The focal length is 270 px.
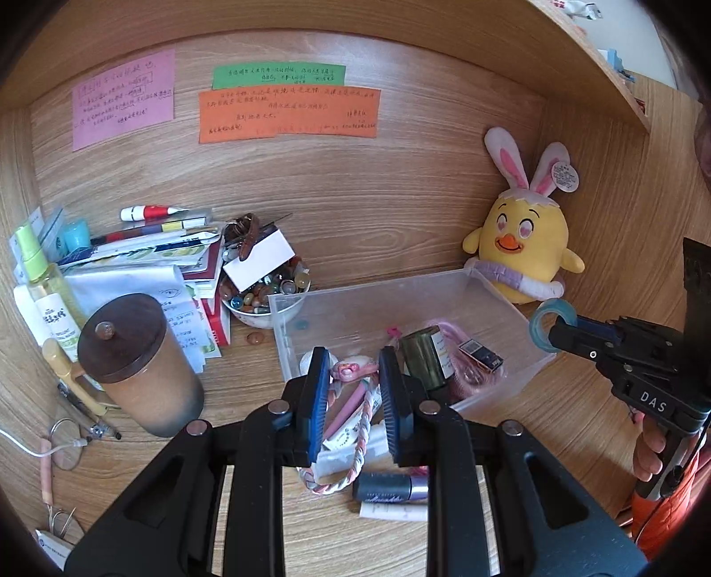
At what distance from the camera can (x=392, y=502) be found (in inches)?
6.56

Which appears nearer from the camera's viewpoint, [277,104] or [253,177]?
[277,104]

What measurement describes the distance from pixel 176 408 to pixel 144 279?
0.366 feet

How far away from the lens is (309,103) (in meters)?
0.253

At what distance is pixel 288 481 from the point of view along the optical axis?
0.184m

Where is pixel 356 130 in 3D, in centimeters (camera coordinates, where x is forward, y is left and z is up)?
(29.1, -0.1, 18.9)

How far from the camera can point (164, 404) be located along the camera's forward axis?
168 mm

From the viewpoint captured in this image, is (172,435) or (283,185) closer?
(172,435)

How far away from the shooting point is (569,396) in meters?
0.257

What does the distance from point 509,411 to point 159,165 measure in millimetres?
484

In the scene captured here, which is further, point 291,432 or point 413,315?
point 413,315

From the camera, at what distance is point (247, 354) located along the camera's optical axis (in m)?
0.289

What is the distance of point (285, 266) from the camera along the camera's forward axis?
0.317 metres

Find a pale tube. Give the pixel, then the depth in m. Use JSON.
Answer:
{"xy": [394, 511], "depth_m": 0.158}

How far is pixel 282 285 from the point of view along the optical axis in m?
0.297

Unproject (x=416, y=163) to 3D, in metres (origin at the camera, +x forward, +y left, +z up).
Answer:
(0.343, -0.083, 0.170)

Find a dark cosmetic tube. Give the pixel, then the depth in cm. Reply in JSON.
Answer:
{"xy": [390, 485], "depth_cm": 16.9}

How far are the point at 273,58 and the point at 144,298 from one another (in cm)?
26.8

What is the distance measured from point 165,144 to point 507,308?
0.435 metres

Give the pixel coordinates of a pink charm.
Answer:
[355,367]
